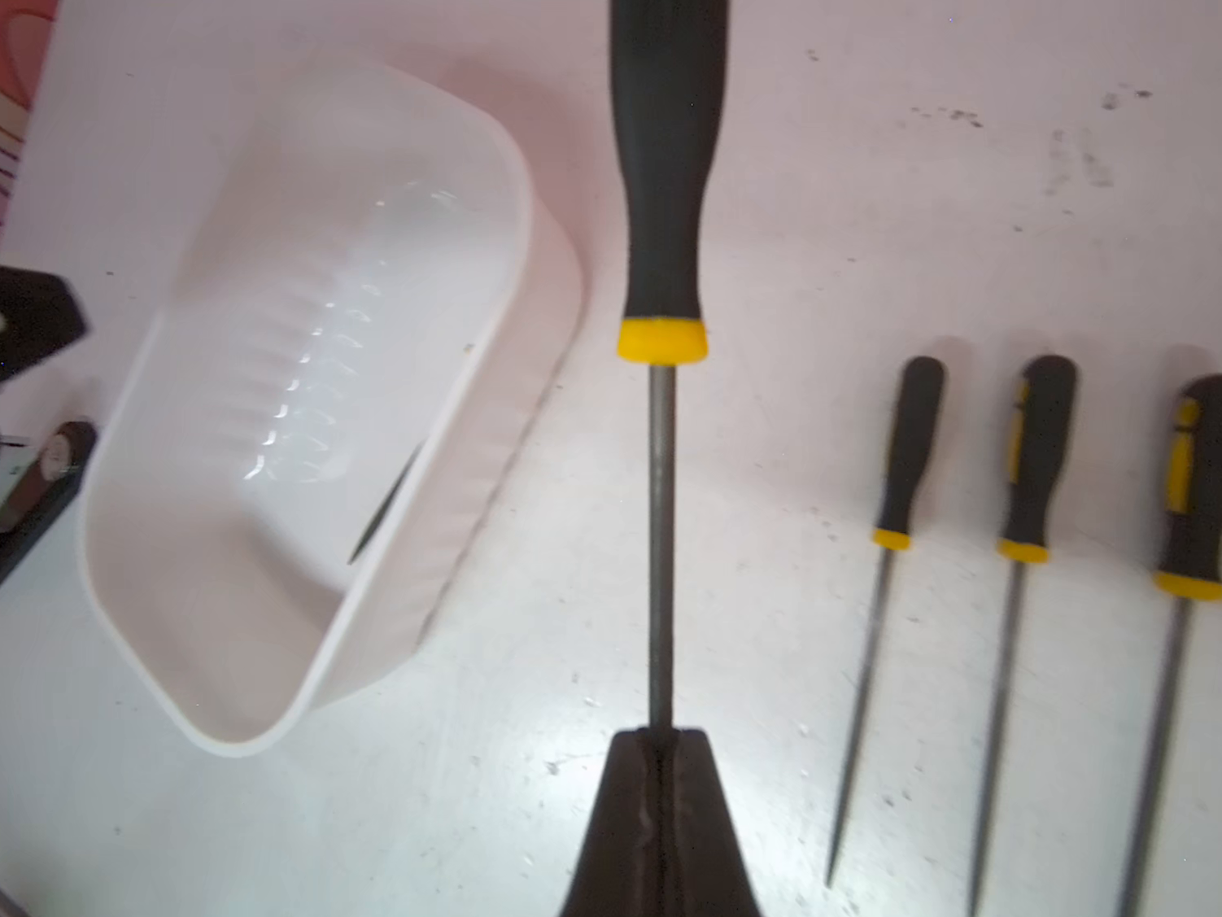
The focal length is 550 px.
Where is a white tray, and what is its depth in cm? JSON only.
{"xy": [364, 332], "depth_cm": 28.7}
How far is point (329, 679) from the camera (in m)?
0.200
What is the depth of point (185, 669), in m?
0.230
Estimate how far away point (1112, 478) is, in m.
0.181
